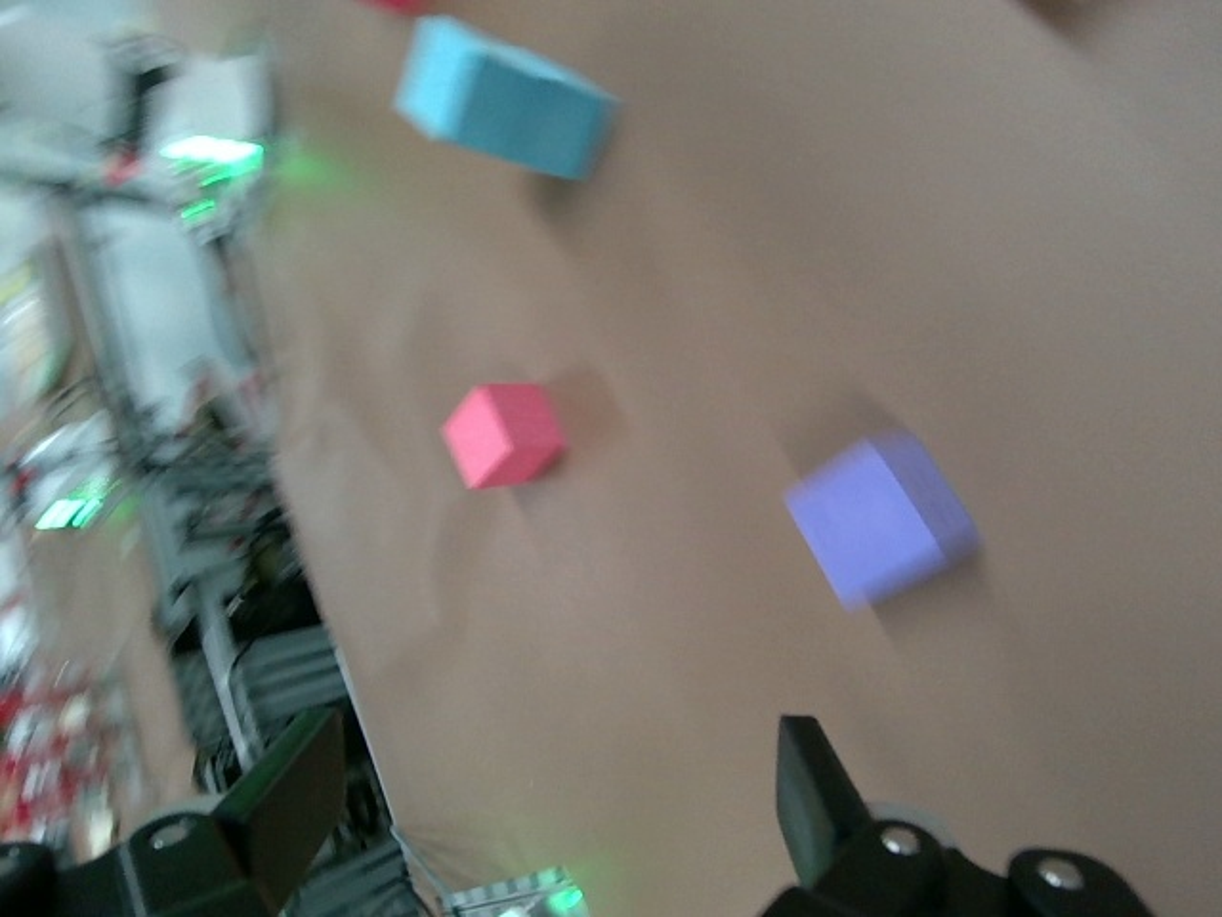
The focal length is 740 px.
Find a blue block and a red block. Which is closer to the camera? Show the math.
Blue block: pixel (884, 524), depth ≈ 36.2 cm
Red block: pixel (503, 434), depth ≈ 54.6 cm
Comparison: 36.2 < 54.6
Closer to the camera: blue block
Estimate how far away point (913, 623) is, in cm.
41.8
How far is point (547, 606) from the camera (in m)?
0.621
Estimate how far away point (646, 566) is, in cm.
54.7
